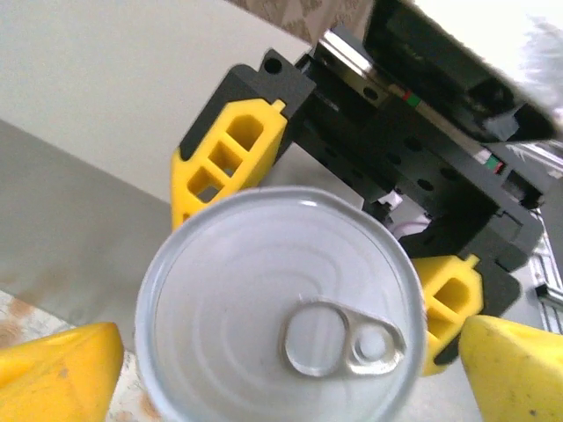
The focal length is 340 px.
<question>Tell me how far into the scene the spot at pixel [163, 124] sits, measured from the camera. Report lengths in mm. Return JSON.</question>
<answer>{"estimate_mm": 189}</answer>
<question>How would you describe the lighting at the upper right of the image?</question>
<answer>Very bright and overexposed.</answer>
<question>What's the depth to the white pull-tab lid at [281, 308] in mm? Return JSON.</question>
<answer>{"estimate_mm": 93}</answer>
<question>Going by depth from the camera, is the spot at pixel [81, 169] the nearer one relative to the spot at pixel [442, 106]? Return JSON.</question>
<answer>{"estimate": false}</answer>
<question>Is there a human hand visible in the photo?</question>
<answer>No, there is no human hand visible in the photo.</answer>
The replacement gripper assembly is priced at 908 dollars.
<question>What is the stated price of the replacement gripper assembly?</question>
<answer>The stated price is 908 dollars.</answer>
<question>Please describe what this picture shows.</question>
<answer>A round metal can with a pull tab is seen end-on between the yellow fingers of a black robotic gripper, while two more yellow fingertips appear at the lower edges of the image.</answer>
